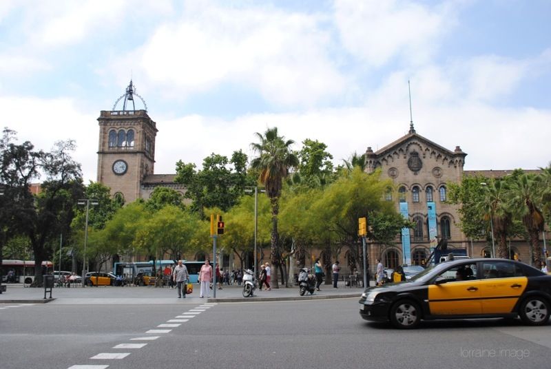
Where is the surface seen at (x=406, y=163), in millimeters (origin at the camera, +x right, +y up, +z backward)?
(16036, 2581, -58719)

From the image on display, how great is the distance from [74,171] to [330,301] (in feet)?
92.9

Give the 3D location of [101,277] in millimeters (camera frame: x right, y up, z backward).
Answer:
(-16545, -8879, -45469)

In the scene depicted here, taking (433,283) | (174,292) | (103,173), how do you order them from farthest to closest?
(103,173) > (174,292) > (433,283)

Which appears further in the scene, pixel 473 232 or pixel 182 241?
pixel 473 232

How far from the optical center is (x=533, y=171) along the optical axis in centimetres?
6475

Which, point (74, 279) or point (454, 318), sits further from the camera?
point (74, 279)

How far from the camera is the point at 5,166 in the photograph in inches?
1433

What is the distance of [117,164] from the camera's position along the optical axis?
2751 inches

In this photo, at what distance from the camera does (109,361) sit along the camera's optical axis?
692cm

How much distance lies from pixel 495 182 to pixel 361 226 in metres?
25.0

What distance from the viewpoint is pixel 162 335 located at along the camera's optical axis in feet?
31.0

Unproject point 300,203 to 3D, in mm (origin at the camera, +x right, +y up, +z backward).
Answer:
(1752, -1320, -33312)

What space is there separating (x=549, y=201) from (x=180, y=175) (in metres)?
35.8

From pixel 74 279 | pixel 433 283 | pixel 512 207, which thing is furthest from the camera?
pixel 74 279

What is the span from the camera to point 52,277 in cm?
1970

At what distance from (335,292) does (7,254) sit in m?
64.9

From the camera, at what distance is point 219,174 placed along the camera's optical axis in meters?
51.0

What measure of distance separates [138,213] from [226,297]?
1102 inches

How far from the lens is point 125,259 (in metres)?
63.7

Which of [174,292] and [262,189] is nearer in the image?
[174,292]

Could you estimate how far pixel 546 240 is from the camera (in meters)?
59.6

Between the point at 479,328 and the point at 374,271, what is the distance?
151ft
